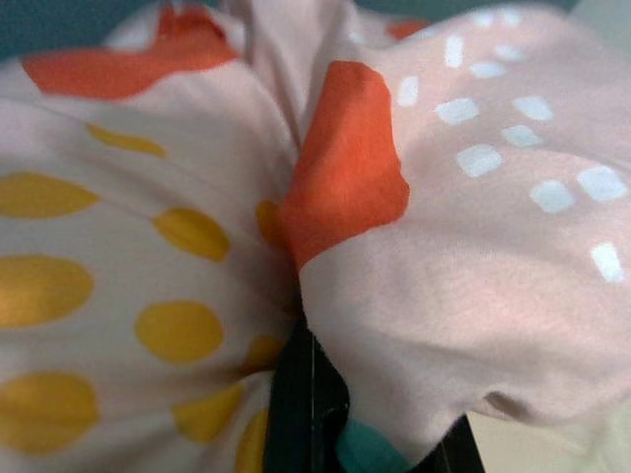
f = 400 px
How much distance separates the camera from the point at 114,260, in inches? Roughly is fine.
3 in, roughly.

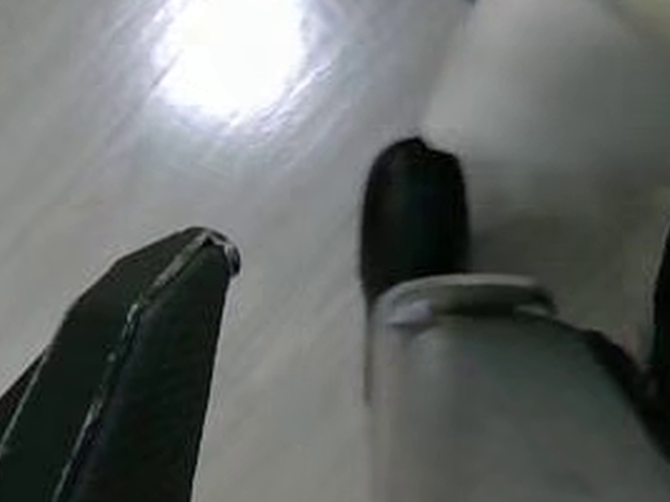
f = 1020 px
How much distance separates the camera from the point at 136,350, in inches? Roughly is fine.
3 in, roughly.

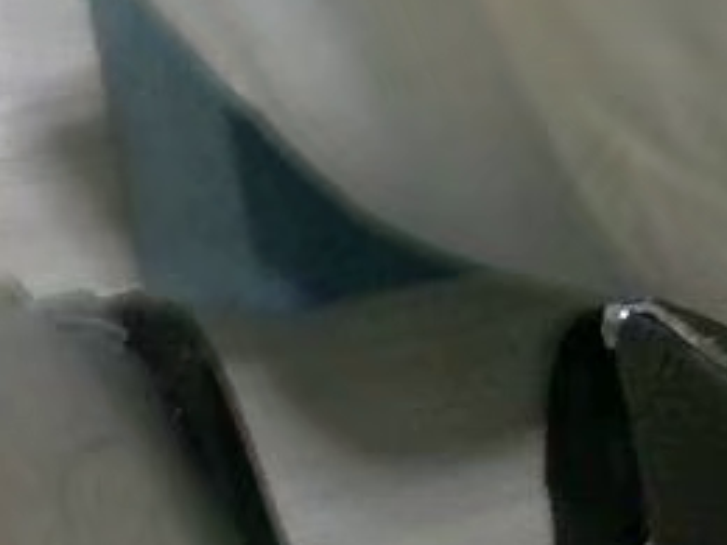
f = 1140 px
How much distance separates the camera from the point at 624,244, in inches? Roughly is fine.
7 in, roughly.

